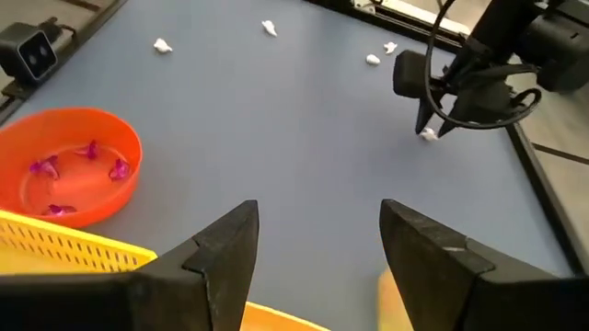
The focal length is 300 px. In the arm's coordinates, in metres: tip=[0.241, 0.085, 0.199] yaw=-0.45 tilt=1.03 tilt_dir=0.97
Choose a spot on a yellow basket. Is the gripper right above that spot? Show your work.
Yellow basket: at (43, 247)
Where the gripper would land: (256, 309)
Error right in the image: about -0.171 m
Error up in the image: about 0.037 m
Image right, in the arm's axes = (cos(yaw), sin(yaw)) = (cos(-0.45), sin(-0.45)) = (0.900, -0.435)
Image up, in the arm's axes = (-sin(yaw), cos(yaw)) = (0.435, 0.900)
Move = error right * image right + error up * image up = -0.171 * (0.900, -0.435) + 0.037 * (0.435, 0.900) = (-0.138, 0.108) m
Target = tip + move = (0.241, 0.085) + (-0.138, 0.108) = (0.103, 0.193) m
Distance to move = sqrt((-0.138)^2 + 0.108^2) = 0.175 m
Lined up (within 0.02 m)? 0.175 >= 0.02, so no
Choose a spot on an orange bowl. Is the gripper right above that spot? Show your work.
Orange bowl: at (56, 131)
Where the gripper would land: (256, 309)
Error right in the image: about -0.211 m
Error up in the image: about 0.151 m
Image right, in the arm's axes = (cos(yaw), sin(yaw)) = (cos(-0.45), sin(-0.45)) = (0.900, -0.435)
Image up, in the arm's axes = (-sin(yaw), cos(yaw)) = (0.435, 0.900)
Move = error right * image right + error up * image up = -0.211 * (0.900, -0.435) + 0.151 * (0.435, 0.900) = (-0.124, 0.228) m
Target = tip + move = (0.241, 0.085) + (-0.124, 0.228) = (0.117, 0.313) m
Distance to move = sqrt((-0.124)^2 + 0.228^2) = 0.260 m
Lined up (within 0.02 m)? 0.260 >= 0.02, so no
